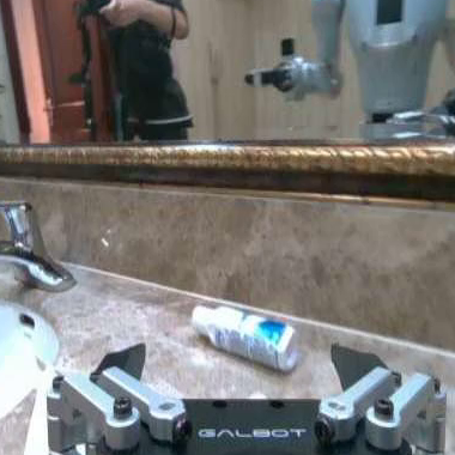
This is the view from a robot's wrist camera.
Of the tube and the tap, the one with the larger depth is the tap.
Judging from the image, the tube is about 14.1 cm long.
From the tube to the tap it is 44.5 cm.
